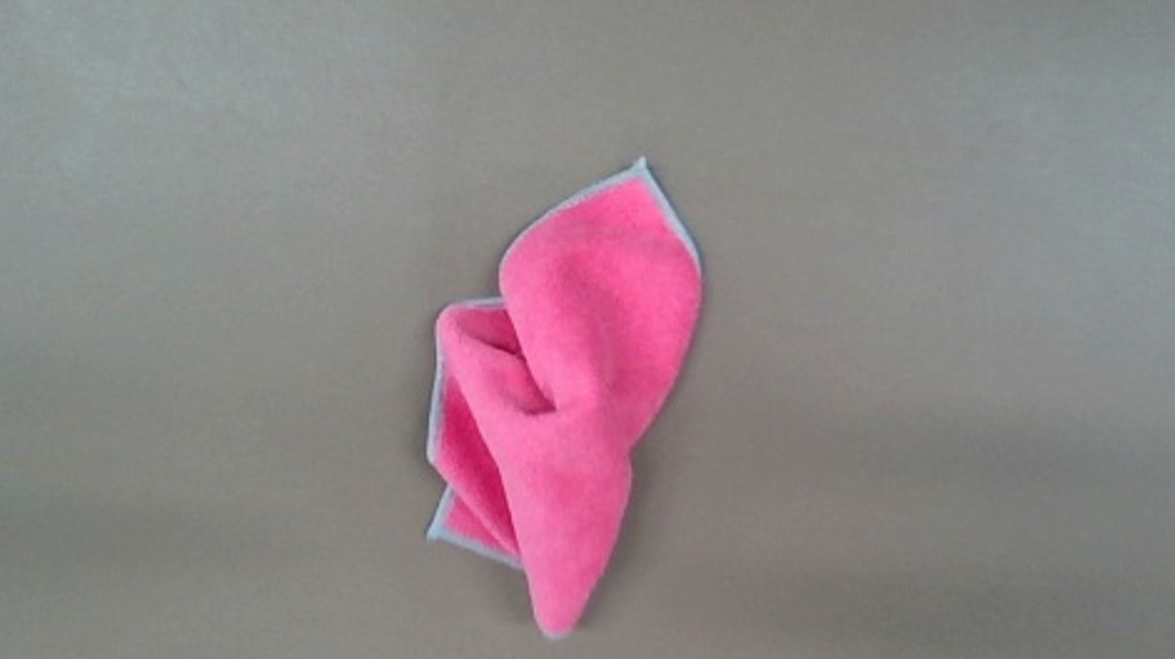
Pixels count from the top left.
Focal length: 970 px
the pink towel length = 0.214 m.
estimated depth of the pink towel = 0.459 m.
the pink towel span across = 0.115 m.
